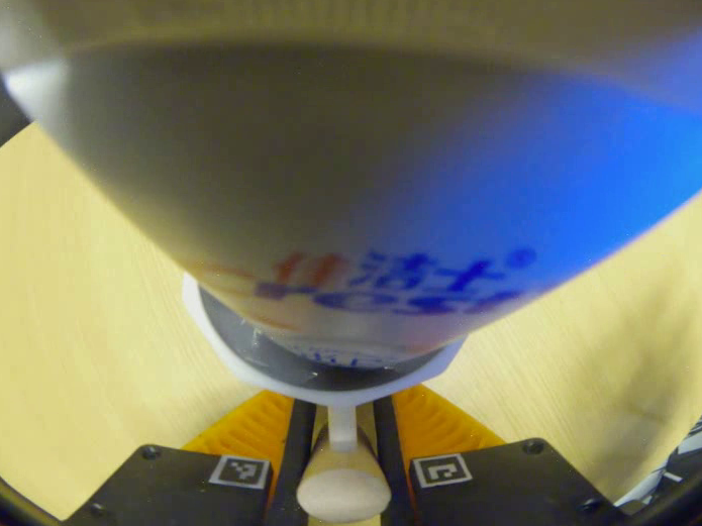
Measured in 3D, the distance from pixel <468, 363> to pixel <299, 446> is 0.119 meters.
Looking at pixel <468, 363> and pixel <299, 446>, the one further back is pixel <468, 363>.
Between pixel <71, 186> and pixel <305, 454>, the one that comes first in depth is pixel <305, 454>.
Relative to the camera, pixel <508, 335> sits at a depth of 0.174 meters.
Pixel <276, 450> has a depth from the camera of 0.081 meters.
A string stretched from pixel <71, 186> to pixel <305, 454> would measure 0.282 meters.
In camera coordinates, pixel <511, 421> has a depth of 0.159 meters.
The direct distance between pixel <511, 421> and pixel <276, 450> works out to 0.151 meters.
